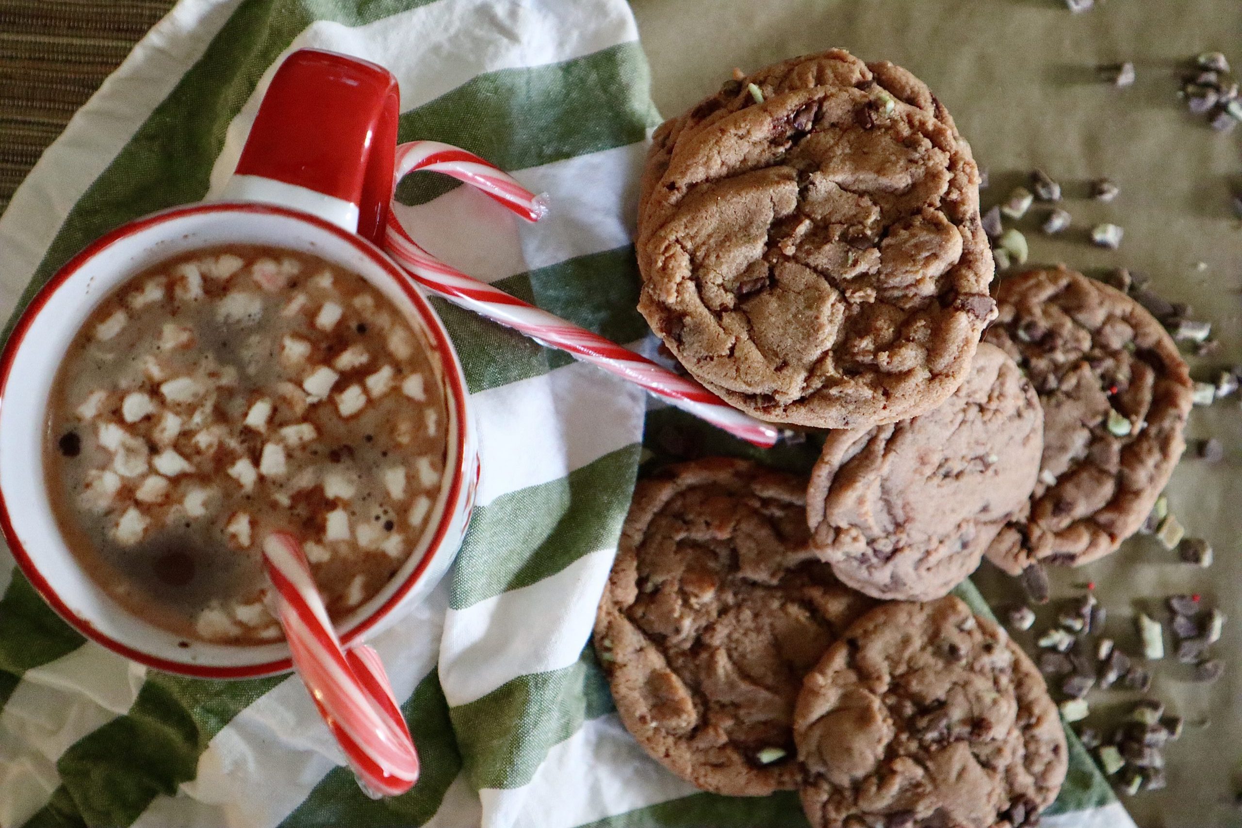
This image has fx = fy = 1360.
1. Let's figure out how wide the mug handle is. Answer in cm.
2.9
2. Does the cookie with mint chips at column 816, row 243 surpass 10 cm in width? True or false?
False.
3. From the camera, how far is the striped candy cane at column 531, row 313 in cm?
32.3
